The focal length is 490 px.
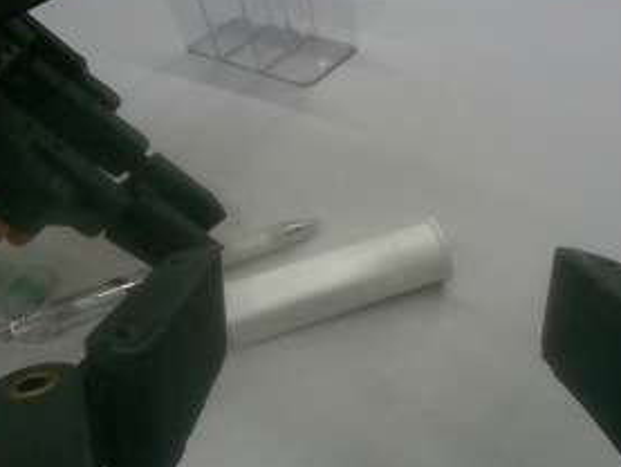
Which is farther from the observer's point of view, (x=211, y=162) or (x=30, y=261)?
(x=211, y=162)

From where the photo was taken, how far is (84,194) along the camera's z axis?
0.165 m

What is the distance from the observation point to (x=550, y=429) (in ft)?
0.505

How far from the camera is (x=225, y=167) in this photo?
0.910 ft

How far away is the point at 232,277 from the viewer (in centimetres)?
22.2

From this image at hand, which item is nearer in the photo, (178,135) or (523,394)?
(523,394)

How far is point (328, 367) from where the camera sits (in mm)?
184

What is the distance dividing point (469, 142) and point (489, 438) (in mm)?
157

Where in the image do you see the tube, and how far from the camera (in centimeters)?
(337, 277), 18.4 centimeters

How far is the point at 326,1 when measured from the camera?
0.982 ft

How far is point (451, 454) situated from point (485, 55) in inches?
10.08

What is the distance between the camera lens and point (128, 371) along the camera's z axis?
0.065 metres

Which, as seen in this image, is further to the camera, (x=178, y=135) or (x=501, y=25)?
(x=501, y=25)

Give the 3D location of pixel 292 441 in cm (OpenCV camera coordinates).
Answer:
(-0.6, 7.2, 16.7)

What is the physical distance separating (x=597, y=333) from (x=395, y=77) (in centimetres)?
26.0

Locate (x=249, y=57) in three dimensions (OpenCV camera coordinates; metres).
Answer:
(-0.040, -0.119, 0.336)

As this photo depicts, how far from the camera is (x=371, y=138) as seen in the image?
0.274m
